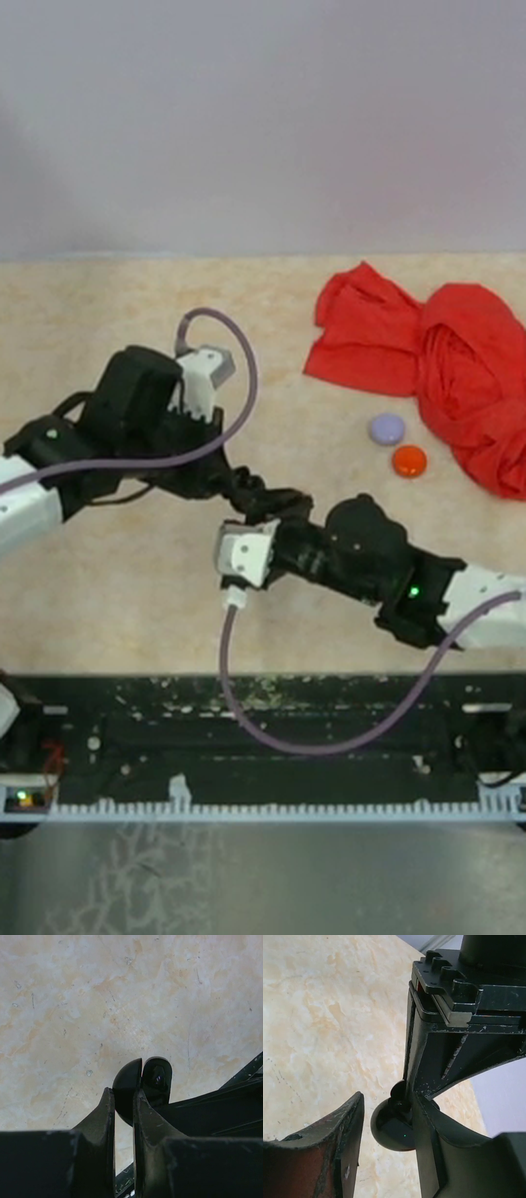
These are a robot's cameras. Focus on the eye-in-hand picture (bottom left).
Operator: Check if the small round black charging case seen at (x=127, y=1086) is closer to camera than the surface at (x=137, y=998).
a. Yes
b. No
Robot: a
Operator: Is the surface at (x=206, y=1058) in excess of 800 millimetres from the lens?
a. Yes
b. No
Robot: b
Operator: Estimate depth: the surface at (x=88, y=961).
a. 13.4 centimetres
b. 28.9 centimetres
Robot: b
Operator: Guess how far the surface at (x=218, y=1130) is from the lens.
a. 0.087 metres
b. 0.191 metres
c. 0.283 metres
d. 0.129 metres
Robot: d
